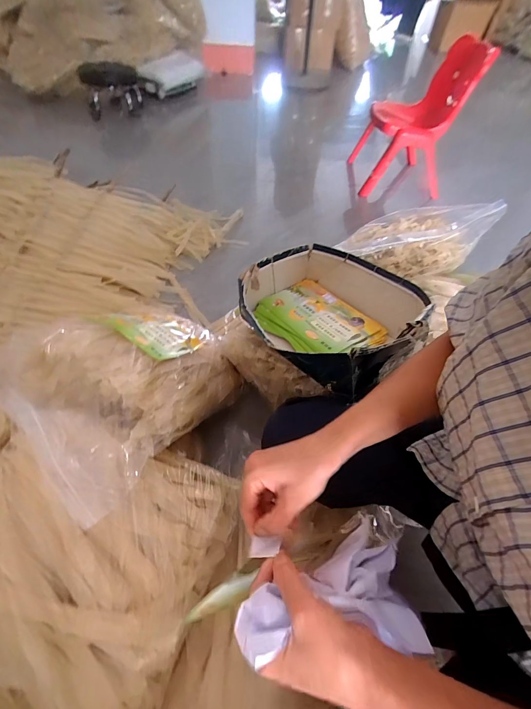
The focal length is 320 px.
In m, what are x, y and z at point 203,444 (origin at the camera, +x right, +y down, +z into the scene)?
(-0.130, 0.189, 0.672)

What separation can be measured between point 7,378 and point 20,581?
0.333 m

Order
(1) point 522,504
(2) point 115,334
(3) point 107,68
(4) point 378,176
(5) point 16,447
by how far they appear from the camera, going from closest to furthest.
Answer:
(1) point 522,504 → (5) point 16,447 → (2) point 115,334 → (4) point 378,176 → (3) point 107,68

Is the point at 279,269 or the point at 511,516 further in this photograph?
the point at 279,269

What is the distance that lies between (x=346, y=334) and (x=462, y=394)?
1.077ft

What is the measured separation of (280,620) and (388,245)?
0.745 m

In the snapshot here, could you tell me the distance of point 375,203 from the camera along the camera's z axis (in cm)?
161.3

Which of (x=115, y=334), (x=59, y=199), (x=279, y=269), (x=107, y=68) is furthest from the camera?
(x=107, y=68)

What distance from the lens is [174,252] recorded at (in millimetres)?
1116

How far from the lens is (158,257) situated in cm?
108.1

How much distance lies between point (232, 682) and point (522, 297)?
543 millimetres

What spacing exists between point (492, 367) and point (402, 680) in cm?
23.3

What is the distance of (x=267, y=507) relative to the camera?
0.336 metres

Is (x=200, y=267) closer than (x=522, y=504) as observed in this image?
No

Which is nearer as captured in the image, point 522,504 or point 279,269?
point 522,504

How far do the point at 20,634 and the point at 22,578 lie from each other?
55 mm

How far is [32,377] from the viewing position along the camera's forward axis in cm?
57.4

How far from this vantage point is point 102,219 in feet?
3.485

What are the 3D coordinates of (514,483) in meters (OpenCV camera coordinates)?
(0.176, 0.092, 0.227)

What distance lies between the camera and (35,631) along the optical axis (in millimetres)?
361

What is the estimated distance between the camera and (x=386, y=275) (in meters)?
0.622

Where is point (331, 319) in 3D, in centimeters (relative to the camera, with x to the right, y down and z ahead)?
(13.2, -6.9, 63.5)

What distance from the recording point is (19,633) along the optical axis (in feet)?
1.178
